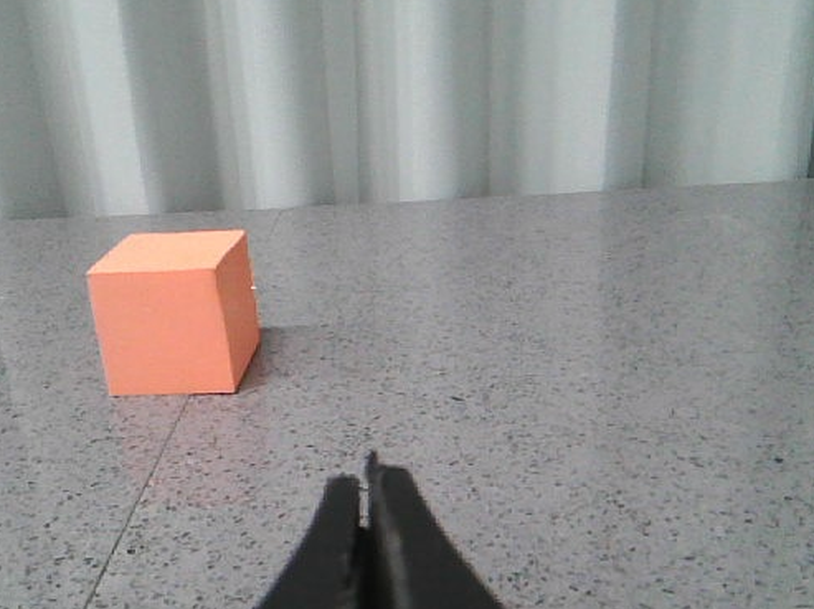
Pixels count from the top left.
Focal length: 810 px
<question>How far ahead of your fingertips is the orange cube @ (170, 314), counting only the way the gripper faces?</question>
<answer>24.6cm</answer>
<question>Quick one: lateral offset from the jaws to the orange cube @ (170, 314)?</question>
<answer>Left: 8.8cm</answer>
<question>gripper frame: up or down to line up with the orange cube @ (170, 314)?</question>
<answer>Down</answer>
